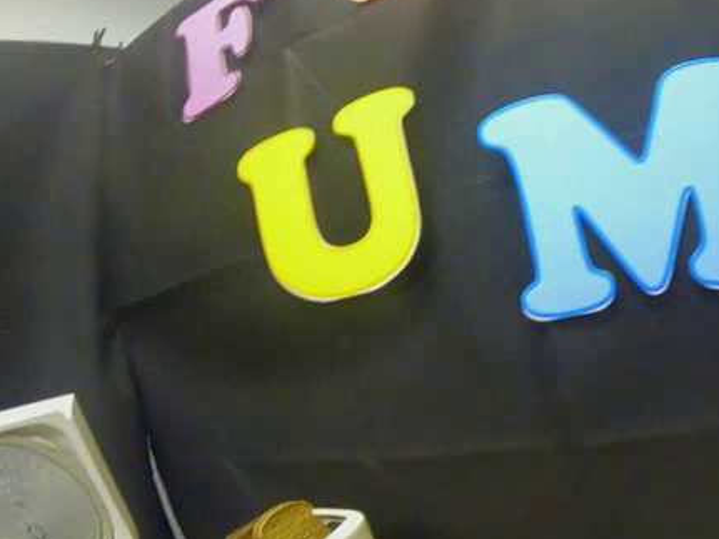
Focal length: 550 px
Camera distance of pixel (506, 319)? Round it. 61 cm
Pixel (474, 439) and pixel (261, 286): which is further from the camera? pixel (261, 286)
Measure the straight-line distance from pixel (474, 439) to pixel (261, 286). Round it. 42 cm
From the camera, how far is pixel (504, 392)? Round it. 60 cm
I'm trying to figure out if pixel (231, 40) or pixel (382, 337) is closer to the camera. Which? pixel (382, 337)
